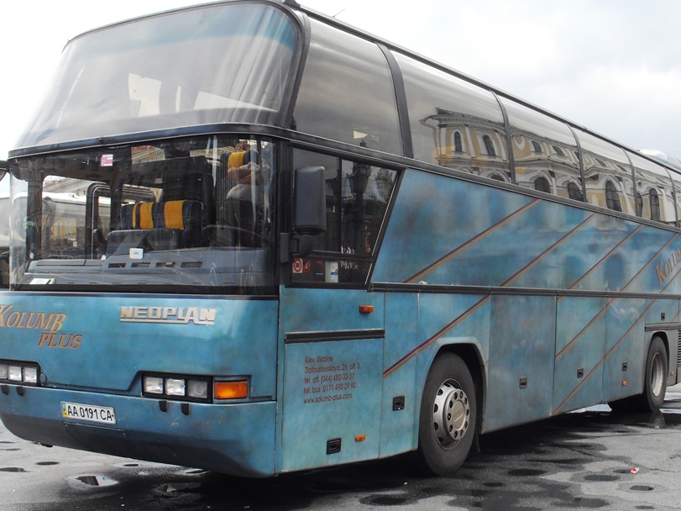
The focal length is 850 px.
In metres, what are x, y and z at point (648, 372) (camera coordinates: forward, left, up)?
(12.61, -4.61, -1.75)

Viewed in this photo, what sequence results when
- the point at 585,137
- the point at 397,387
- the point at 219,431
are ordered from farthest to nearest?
the point at 585,137 → the point at 397,387 → the point at 219,431

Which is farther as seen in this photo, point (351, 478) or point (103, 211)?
point (351, 478)

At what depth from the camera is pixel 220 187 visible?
18.7ft

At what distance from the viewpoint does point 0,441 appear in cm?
914

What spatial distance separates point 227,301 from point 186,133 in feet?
3.90

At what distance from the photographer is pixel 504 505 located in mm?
6469

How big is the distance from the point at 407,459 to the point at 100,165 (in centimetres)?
361

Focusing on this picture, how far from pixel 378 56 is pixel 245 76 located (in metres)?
1.58

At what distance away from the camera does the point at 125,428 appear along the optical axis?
19.1 ft

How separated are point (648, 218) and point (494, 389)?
554 centimetres

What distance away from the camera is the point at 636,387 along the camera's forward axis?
39.8 feet

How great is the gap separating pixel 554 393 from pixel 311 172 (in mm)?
5134

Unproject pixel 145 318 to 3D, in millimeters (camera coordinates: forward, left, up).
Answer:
(5779, 1305, -420)

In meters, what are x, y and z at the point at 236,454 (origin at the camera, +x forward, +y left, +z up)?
(5.55, 0.67, -1.29)

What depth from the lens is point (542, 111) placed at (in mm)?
10172

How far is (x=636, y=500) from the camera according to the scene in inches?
263

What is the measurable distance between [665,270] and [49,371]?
9985mm

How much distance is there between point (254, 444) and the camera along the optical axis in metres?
5.58

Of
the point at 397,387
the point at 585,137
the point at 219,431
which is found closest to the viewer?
the point at 219,431

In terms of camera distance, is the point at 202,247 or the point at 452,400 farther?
the point at 452,400

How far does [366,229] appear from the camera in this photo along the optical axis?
6619 mm
